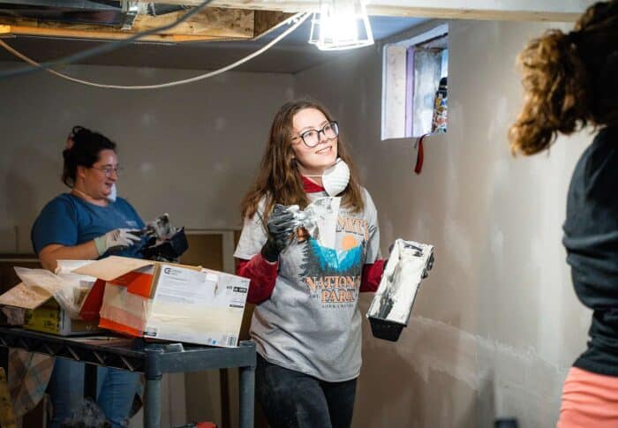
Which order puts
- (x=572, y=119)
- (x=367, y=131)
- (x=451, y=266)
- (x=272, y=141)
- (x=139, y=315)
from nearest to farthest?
(x=572, y=119) < (x=139, y=315) < (x=272, y=141) < (x=451, y=266) < (x=367, y=131)

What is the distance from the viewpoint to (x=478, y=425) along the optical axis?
3291 mm

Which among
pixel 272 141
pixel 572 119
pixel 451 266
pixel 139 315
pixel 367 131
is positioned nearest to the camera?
pixel 572 119

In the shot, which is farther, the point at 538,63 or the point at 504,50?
the point at 504,50

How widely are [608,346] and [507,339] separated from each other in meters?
1.49

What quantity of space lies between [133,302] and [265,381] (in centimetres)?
50

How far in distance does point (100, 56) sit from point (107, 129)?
493 millimetres

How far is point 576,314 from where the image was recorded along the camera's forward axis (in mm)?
2662

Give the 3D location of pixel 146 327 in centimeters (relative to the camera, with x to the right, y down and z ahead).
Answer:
(-44, 30, 237)

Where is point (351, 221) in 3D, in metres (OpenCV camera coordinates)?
(0.14, 0.03, 2.84)

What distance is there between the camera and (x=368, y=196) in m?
3.01

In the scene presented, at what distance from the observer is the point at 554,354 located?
279 cm

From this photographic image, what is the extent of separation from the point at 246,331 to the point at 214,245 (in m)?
0.53

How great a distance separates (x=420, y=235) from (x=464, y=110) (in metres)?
0.64

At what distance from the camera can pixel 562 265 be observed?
2.75m

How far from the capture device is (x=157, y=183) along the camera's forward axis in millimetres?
5223

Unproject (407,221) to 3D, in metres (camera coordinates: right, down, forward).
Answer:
(0.44, 0.04, 3.97)

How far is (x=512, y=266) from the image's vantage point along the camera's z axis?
3037mm

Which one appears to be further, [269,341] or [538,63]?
[269,341]

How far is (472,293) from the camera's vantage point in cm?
334

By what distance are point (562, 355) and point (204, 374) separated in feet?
9.28

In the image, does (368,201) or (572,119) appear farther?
(368,201)

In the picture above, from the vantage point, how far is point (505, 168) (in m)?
3.10
